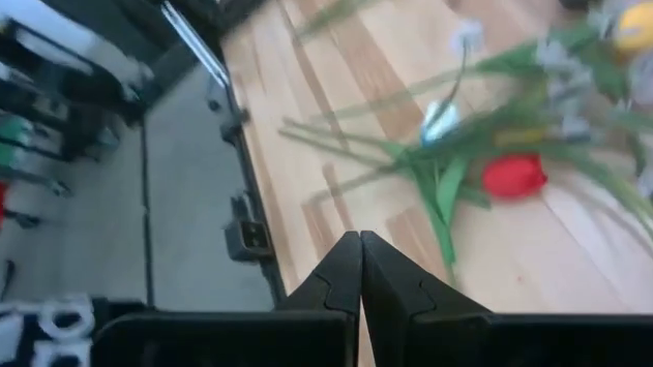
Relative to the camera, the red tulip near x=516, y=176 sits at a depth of 0.27 m.
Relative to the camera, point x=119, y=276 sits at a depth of 2.10 m.
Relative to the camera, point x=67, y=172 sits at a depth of 3.09 m.
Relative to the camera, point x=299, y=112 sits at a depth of 0.47 m.
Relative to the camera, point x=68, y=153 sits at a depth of 2.80 m.
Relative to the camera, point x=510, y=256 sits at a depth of 0.28 m.
